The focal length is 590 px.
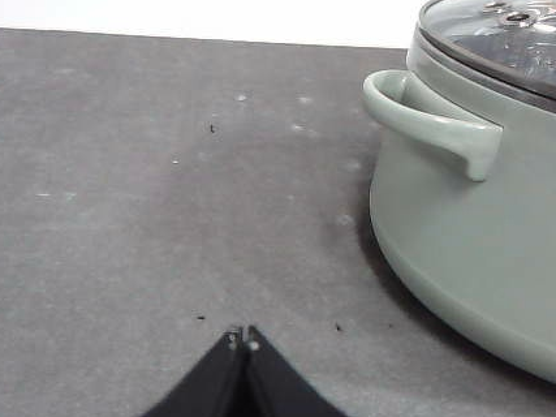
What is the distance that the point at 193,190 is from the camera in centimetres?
42.7

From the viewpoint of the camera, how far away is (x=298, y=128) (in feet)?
1.768

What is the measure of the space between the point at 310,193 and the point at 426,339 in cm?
15.8

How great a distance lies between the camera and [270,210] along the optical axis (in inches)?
16.21

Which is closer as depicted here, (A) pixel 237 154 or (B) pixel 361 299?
(B) pixel 361 299

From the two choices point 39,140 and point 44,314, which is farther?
point 39,140

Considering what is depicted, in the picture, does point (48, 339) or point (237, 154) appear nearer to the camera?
point (48, 339)

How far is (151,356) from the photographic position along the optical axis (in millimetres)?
283

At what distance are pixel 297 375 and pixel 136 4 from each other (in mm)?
713

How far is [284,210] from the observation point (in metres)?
0.413

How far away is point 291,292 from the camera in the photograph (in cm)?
33.6

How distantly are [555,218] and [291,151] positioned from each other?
11.03 inches

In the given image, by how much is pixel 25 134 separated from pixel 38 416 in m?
0.299

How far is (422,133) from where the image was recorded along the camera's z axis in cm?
24.9

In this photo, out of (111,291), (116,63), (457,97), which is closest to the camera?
(457,97)

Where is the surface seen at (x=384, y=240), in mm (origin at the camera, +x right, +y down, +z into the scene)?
(60, 18, 335)

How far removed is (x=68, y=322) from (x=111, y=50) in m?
0.479

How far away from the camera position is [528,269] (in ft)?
0.827

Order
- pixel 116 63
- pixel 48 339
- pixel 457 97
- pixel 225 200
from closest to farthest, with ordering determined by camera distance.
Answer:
pixel 457 97
pixel 48 339
pixel 225 200
pixel 116 63

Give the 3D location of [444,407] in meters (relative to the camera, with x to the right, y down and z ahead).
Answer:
(0.076, 0.091, 0.273)

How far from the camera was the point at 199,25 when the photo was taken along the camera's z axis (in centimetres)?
75.7

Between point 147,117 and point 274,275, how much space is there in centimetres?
25.1

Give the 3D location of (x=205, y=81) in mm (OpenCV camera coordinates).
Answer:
(-78, -135, 629)
